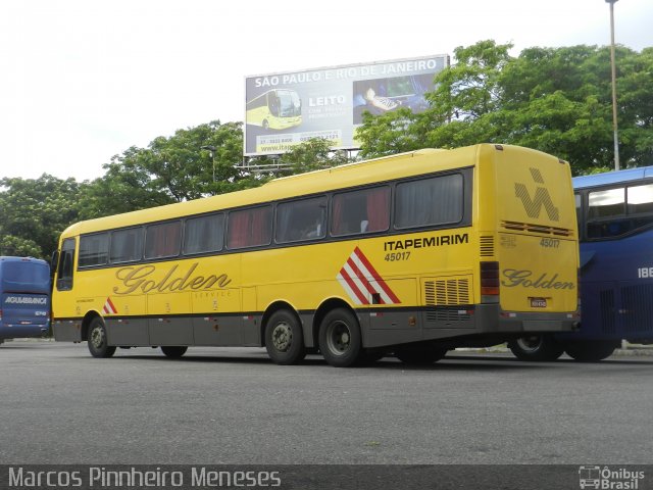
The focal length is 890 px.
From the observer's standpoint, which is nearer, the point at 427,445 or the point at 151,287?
the point at 427,445

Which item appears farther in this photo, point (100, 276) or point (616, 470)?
point (100, 276)

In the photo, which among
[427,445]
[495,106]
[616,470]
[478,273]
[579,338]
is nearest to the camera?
[616,470]

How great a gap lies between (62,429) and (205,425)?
116cm

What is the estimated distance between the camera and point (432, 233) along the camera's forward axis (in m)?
13.4

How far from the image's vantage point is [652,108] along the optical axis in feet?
99.0

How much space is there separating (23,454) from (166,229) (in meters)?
13.2

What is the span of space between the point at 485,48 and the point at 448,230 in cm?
2196

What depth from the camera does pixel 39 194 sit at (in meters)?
56.2

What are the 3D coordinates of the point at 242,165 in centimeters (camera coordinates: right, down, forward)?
(-500, -469, 5256)

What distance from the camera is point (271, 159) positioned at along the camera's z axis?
51562 mm

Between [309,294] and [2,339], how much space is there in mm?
20334

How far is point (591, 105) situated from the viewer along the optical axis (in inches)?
1142

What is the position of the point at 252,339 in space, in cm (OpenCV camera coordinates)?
(-138, 176, 1652)

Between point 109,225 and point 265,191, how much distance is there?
18.5 feet

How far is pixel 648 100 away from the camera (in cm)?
3017

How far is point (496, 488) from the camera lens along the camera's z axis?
4.92 meters

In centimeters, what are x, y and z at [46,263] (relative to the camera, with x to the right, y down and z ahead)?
(-1011, 68, 3197)

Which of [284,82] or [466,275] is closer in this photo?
[466,275]

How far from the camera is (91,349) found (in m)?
20.8

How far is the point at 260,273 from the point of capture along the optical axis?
54.0 feet

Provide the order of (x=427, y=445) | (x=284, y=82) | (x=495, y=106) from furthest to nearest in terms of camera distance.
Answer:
(x=284, y=82)
(x=495, y=106)
(x=427, y=445)

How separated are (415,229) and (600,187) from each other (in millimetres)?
4547
